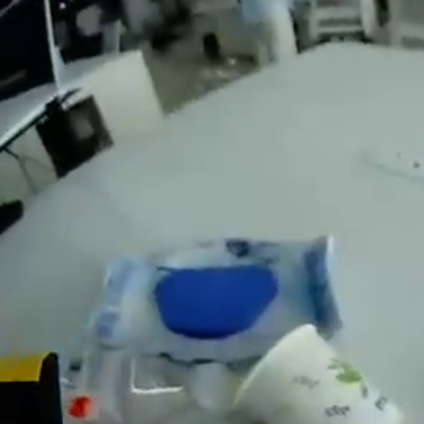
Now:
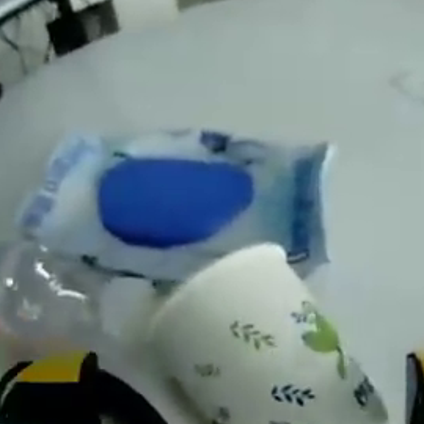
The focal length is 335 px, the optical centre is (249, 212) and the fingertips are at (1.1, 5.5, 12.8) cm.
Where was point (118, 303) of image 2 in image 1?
[206, 385]
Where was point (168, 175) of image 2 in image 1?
[209, 281]
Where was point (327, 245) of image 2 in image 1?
[340, 314]
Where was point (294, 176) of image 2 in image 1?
[305, 266]
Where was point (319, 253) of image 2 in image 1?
[336, 321]
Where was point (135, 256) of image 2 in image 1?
[200, 348]
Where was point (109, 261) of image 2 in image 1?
[182, 354]
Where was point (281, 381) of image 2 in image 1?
[330, 404]
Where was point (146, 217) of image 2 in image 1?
[203, 317]
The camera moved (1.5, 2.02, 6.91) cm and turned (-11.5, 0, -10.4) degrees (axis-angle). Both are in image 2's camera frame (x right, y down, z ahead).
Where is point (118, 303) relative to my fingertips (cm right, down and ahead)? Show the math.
Match in image 1: (206, 385)
Lens distortion: significant, but it mostly cancels in the depth
Without the rotation = (206, 385) rotated by (11.5, 0, 10.4) degrees = (187, 298)
Parallax in x = 187 − 118 = 69 px
Pixels from centre = 187 − 249 = -62 px
Depth = (focal length × move right − pixels from centre × move ahead) ÷ parallax = (335 × 1.5 − (-62) × 6.91) ÷ 69 = (502.5 − (-428.42)) ÷ 69 = 930.92 ÷ 69 = 13.5 cm
Right of the camera ≈ -5.7 cm
Down from the camera ≈ 4.0 cm
Offset = (right, down, depth) − fingertips = (-5.7, 4.0, 13.5) − (1.1, 5.5, 12.8) = (-6.8, -1.5, 0.7) cm
Between the fingers? no
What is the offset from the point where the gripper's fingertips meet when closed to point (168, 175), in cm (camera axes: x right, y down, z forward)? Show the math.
Match in image 1: (209, 281)
Lens distortion: small
Without the rotation = (209, 281) rotated by (11.5, 0, 10.4) degrees = (204, 205)
Parallax in x = 204 − 168 = 36 px
Pixels from centre = 204 − 249 = -45 px
Depth = (focal length × move right − pixels from centre × move ahead) ÷ parallax = (335 × 1.5 − (-45) × 6.91) ÷ 36 = (502.5 − (-310.95)) ÷ 36 = 813.45 ÷ 36 = 22.6 cm
Right of the camera ≈ -5.6 cm
Down from the camera ≈ -2.6 cm
Offset = (right, down, depth) − fingertips = (-5.6, -2.6, 22.6) − (1.1, 5.5, 12.8) = (-6.7, -8.1, 9.8) cm
Between the fingers? no
